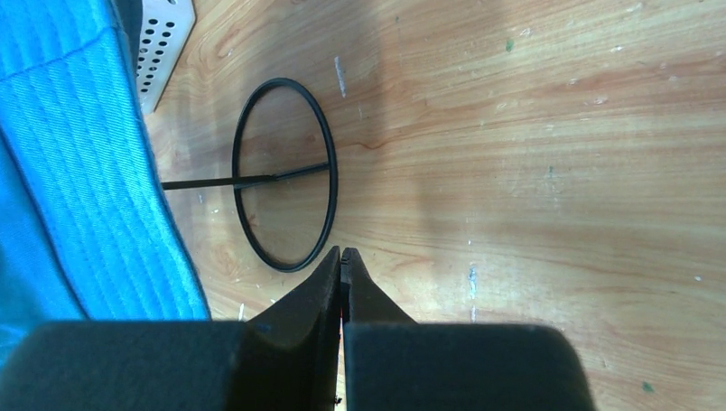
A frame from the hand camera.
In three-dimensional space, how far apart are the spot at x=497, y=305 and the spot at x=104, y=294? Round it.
About 16 centimetres
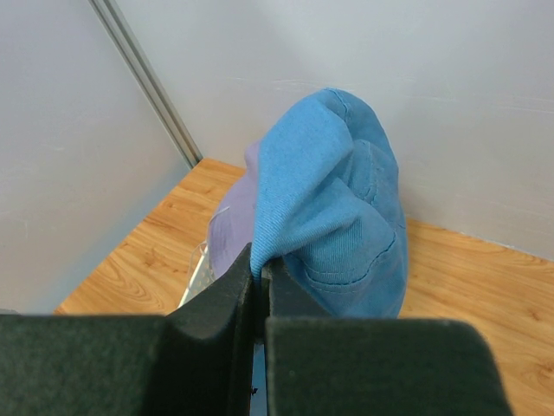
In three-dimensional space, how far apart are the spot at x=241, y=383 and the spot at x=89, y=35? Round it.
About 75 centimetres
